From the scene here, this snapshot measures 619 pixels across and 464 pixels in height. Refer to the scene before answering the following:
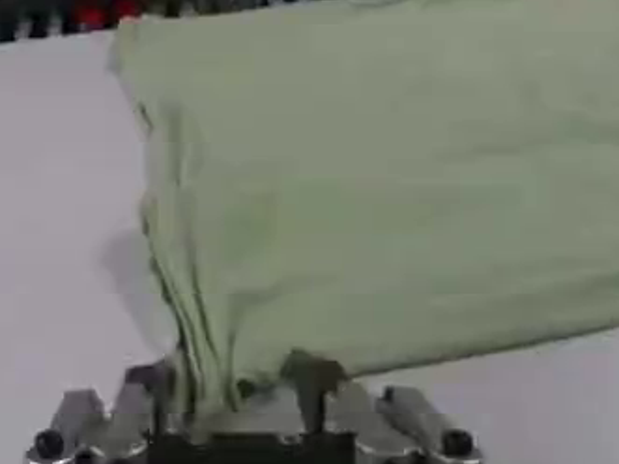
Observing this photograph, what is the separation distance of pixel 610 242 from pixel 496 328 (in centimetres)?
8.9

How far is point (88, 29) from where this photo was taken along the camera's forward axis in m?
1.214

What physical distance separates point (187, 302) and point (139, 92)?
0.784ft

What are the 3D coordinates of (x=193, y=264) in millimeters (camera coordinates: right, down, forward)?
(-55, 16, 289)

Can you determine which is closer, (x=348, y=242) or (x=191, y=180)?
(x=348, y=242)

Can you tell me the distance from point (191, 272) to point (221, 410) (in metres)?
0.077

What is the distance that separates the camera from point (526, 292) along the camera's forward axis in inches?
11.33

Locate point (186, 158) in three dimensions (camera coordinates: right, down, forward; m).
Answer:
(-0.076, -0.045, 0.371)

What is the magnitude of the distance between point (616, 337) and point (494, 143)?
159 mm

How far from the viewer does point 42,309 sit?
26.2 centimetres

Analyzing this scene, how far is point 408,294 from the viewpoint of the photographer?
284mm

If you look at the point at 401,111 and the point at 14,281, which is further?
the point at 401,111

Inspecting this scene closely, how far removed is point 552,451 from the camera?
8.99 inches

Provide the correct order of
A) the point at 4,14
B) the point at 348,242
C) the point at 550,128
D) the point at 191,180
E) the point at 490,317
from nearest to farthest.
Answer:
the point at 490,317
the point at 348,242
the point at 191,180
the point at 550,128
the point at 4,14

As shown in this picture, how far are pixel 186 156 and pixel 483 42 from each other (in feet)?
0.968

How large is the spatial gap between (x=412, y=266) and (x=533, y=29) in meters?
0.354

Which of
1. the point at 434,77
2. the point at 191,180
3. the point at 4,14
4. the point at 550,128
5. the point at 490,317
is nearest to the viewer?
the point at 490,317

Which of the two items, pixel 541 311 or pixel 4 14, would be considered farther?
pixel 4 14

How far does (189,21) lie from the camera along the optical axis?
1.853ft

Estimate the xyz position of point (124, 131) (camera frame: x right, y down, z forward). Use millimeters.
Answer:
(-126, -68, 404)

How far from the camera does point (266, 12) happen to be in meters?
0.579

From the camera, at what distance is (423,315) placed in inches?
10.74

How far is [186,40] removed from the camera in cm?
53.0
